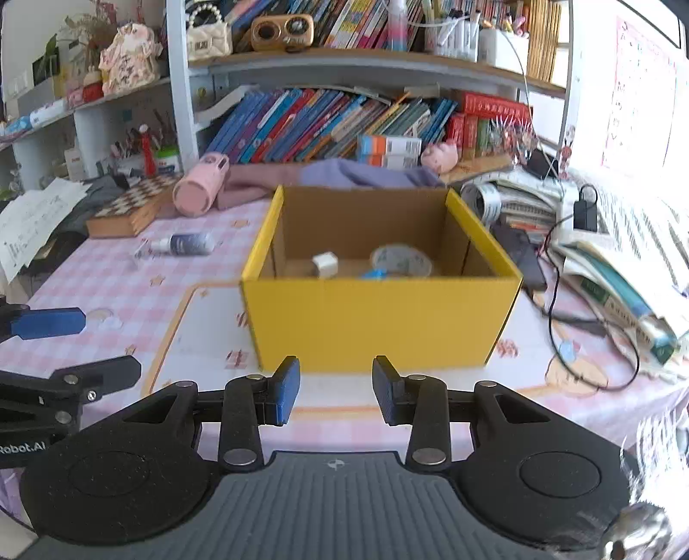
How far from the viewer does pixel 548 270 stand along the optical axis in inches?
18.35

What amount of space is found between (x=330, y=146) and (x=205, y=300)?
0.541 meters

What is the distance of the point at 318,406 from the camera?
0.948ft

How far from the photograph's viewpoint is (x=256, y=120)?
0.713 meters

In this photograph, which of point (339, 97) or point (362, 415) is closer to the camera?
point (362, 415)

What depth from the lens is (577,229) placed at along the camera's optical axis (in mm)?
498

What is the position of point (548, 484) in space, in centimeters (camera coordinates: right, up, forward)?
(4.0, -3.7, 4.1)

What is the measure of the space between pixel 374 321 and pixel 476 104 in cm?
73.2

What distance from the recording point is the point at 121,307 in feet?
1.292

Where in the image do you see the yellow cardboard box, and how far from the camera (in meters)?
(379,318), 0.270 meters

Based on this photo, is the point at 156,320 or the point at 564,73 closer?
the point at 156,320

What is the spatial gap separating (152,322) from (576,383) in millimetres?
537

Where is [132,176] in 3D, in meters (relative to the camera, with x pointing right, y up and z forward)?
(-0.622, 0.341, 0.811)

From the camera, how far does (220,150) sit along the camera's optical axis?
2.485 ft

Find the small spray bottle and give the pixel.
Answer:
(185,244)

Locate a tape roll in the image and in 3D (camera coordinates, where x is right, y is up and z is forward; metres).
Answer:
(401,259), at (0.094, 0.039, 0.442)

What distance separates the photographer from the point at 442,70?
0.634 m

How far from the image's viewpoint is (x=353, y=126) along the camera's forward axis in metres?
0.725

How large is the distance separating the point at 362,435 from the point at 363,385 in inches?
2.16

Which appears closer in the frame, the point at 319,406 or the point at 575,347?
the point at 319,406
